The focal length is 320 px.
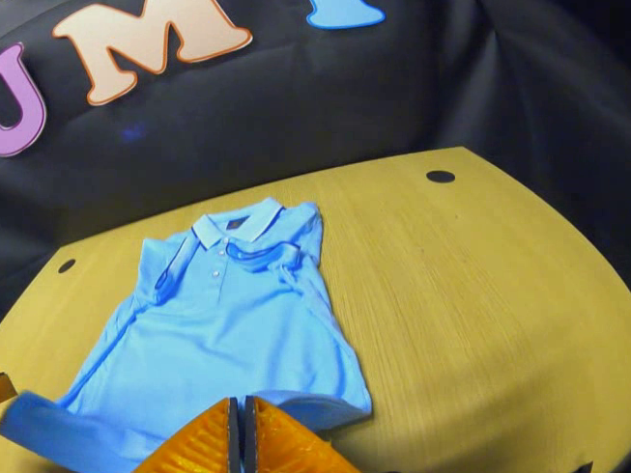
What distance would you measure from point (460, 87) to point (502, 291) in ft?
1.87

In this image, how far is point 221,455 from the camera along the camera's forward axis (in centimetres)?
7.7

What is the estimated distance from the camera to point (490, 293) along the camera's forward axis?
300mm

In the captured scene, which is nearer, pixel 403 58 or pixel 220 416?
pixel 220 416

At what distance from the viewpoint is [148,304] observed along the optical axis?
0.36 metres

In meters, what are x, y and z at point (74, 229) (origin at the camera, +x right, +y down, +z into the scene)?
(-0.581, -0.038, 0.588)

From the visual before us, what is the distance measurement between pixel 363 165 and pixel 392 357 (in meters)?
0.49

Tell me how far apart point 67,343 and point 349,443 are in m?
0.42

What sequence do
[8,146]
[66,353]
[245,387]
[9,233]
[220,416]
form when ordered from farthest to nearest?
[9,233] > [8,146] > [66,353] > [245,387] > [220,416]

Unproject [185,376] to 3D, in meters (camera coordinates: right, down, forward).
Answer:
(-0.128, 0.164, 0.264)

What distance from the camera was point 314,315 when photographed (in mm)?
319

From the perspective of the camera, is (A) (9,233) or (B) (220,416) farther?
(A) (9,233)

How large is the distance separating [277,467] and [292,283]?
28.5 centimetres

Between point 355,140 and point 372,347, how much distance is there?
0.50 metres

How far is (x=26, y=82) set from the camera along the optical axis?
1.119 feet

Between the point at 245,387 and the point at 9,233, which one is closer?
the point at 245,387

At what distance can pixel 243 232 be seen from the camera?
0.51 m

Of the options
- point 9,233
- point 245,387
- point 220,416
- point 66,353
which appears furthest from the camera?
point 9,233

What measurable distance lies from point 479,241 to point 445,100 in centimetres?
43.9

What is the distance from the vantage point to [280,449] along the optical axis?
0.282ft

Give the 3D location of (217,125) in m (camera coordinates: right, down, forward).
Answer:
(-0.178, -0.254, 0.553)

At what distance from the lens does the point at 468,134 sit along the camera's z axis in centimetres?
66.6

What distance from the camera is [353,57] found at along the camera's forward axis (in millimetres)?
513
